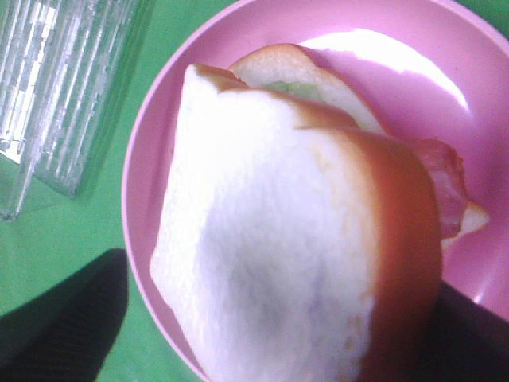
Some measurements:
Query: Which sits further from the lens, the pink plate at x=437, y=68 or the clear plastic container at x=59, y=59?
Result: The clear plastic container.
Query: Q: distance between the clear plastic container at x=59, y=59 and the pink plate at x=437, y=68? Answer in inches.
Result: 9.4 in.
